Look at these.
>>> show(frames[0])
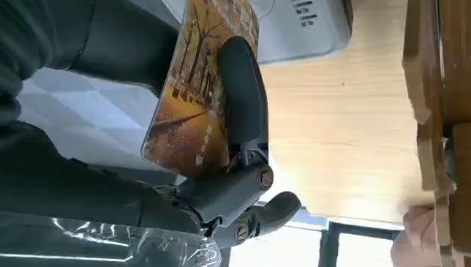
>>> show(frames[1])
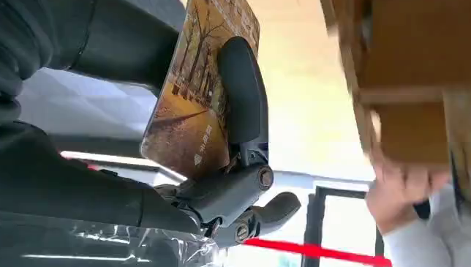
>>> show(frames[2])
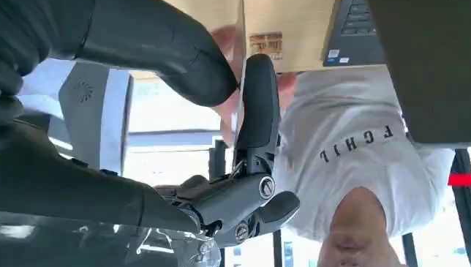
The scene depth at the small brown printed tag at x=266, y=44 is 545 mm.
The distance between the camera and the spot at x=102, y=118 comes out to 1253 mm.
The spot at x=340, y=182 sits 782 mm from the camera.
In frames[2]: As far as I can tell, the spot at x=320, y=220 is 781 mm from the camera.
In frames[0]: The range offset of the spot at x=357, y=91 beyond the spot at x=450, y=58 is 121 mm.
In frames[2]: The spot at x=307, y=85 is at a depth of 865 mm.
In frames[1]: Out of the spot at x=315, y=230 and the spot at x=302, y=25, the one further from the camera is the spot at x=315, y=230.
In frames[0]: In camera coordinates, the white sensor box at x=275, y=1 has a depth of 159 mm.
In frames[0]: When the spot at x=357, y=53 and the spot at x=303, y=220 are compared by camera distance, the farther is the spot at x=303, y=220.
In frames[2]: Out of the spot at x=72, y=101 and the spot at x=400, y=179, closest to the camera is the spot at x=400, y=179.
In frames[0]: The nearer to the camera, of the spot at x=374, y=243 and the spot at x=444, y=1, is the spot at x=444, y=1.
